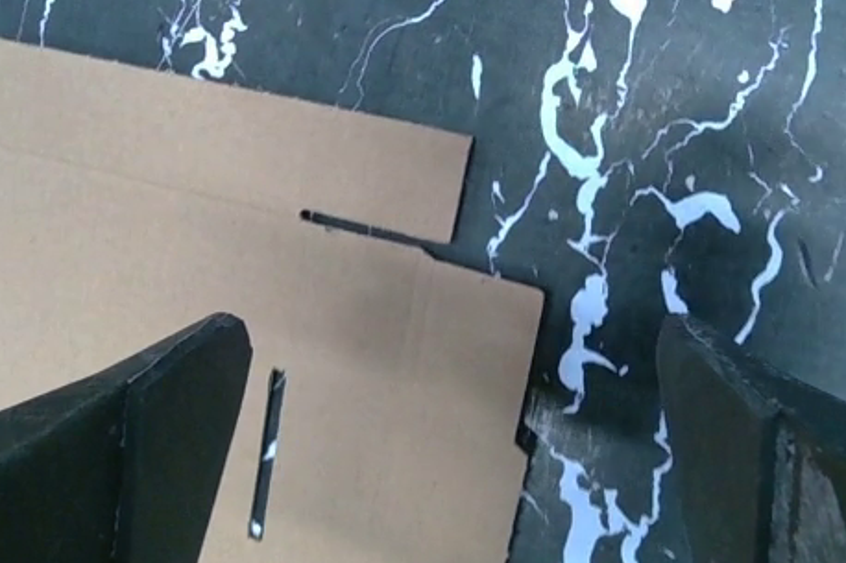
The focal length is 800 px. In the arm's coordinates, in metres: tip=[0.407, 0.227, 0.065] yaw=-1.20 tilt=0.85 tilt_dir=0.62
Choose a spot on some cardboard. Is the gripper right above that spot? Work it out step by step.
Cardboard: pixel (6, 202)
Going straight down, the gripper lands at: (508, 298)
Offset right in the image ≈ -0.147 m
Offset up in the image ≈ 0.024 m
Image right, in the arm's axes = (cos(yaw), sin(yaw)) = (cos(-1.20), sin(-1.20)) = (0.362, -0.932)
Image up, in the arm's axes = (-sin(yaw), cos(yaw)) = (0.932, 0.362)
Move = offset right × image right + offset up × image up = -0.147 × (0.362, -0.932) + 0.024 × (0.932, 0.362) = (-0.031, 0.146) m
New position = tip + move = (0.407, 0.227) + (-0.031, 0.146) = (0.376, 0.373) m
Length of the move = √((-0.031)² + 0.146²) = 0.149 m
Lined up (within 0.02 m)? 0.149 ≥ 0.02, so no
